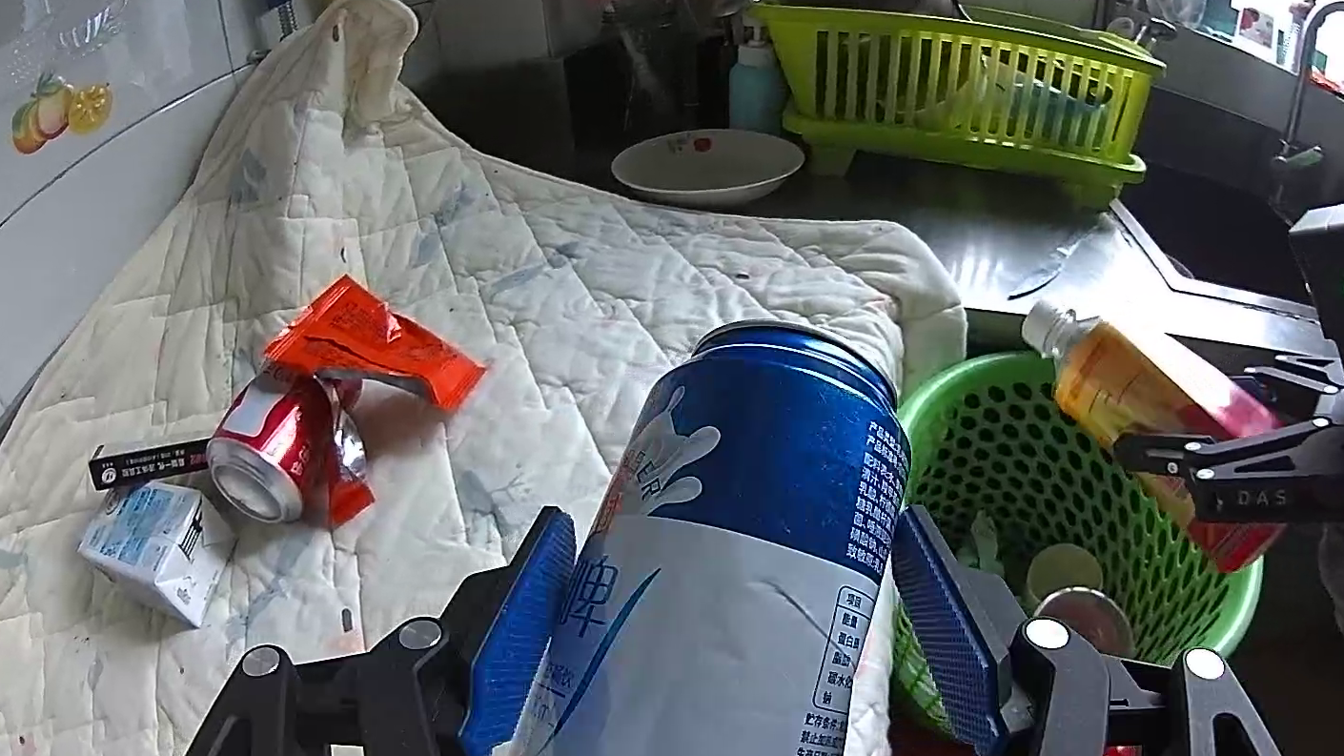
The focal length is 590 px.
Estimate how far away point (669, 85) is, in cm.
69.2
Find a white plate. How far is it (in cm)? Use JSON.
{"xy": [706, 165], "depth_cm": 59.1}
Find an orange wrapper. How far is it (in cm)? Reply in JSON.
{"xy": [377, 341], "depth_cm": 28.9}
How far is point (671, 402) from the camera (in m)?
0.119
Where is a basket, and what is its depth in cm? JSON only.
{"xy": [997, 437], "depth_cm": 42.8}
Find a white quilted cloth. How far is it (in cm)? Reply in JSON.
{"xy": [539, 284], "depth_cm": 40.6}
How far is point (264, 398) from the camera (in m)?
0.232
